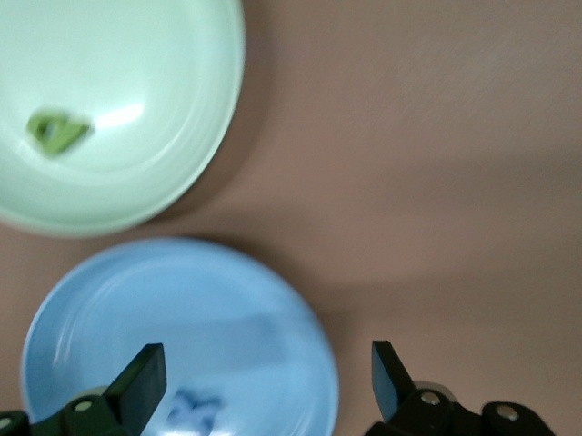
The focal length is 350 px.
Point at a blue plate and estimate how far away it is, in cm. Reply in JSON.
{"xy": [251, 365], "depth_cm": 23.3}
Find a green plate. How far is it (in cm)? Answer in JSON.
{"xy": [120, 90], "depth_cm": 21.1}
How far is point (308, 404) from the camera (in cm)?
22.9
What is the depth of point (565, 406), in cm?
23.7
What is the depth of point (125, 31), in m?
0.204
